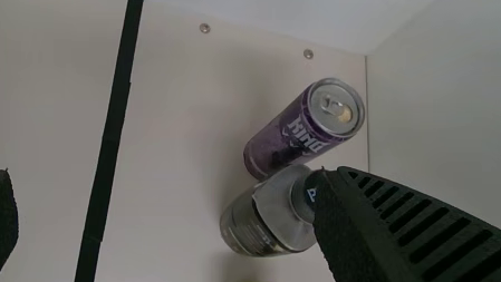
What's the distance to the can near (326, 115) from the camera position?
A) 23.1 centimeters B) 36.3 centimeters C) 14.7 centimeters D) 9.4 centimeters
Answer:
B
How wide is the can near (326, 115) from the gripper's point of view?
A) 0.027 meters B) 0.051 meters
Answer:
B
